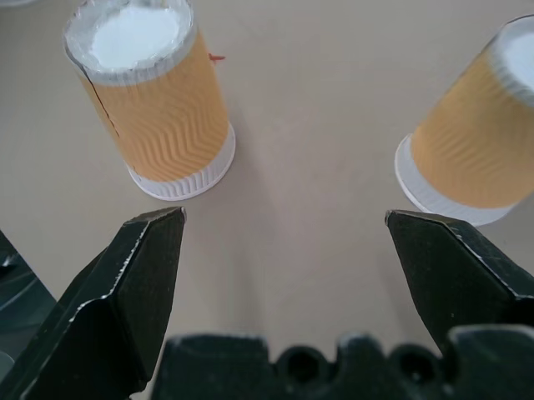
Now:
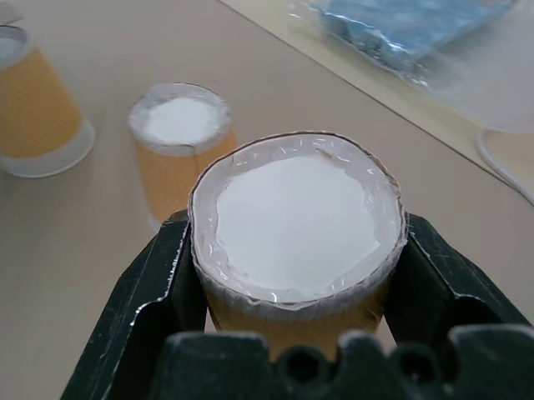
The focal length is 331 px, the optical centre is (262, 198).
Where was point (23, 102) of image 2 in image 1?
out of view
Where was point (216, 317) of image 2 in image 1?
on the gripper
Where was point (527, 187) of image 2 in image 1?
out of view
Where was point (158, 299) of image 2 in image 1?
on the gripper
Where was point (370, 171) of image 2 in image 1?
moved
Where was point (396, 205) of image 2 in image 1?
out of view
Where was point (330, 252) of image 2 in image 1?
out of view
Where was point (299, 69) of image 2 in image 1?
out of view
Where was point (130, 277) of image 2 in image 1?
on the gripper
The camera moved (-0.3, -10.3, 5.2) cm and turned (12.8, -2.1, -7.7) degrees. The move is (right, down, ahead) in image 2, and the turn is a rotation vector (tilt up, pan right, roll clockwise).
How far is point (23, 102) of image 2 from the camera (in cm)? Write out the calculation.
Match in image 1: out of view, so can't triangulate
Estimated depth ≈ 21.0 cm
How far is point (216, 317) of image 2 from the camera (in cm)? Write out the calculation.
Match in image 1: it moves with the camera, so can't triangulate
Estimated depth ≈ 7.8 cm
